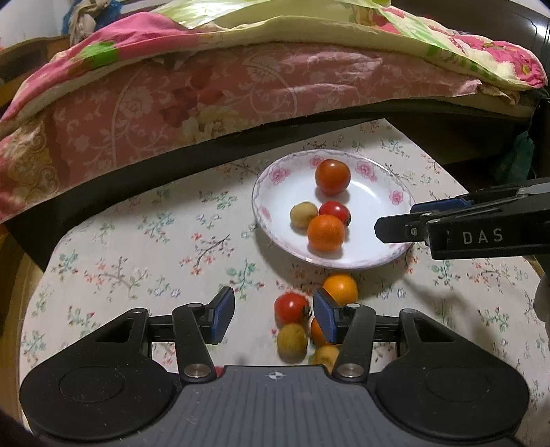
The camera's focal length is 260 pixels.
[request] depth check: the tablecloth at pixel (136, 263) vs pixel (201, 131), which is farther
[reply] Pixel (201, 131).
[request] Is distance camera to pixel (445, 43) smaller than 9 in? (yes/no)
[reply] No.
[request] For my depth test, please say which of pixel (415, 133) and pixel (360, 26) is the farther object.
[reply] Pixel (415, 133).
